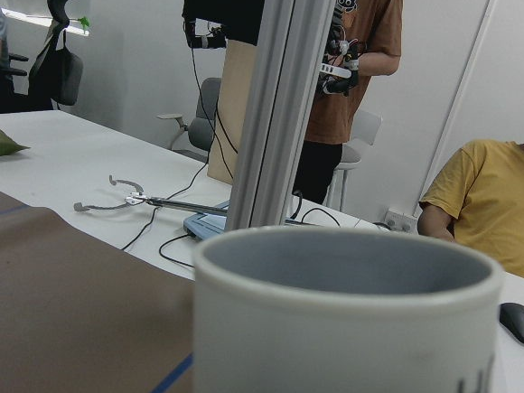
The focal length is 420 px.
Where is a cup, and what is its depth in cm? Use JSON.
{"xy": [316, 317], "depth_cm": 9.0}
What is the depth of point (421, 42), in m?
2.13
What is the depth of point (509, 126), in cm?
208.9
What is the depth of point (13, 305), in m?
0.46
